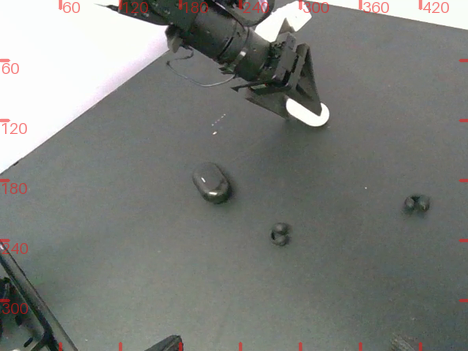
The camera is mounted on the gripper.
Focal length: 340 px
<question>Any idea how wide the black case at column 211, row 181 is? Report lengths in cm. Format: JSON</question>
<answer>{"value_cm": 3.9}</answer>
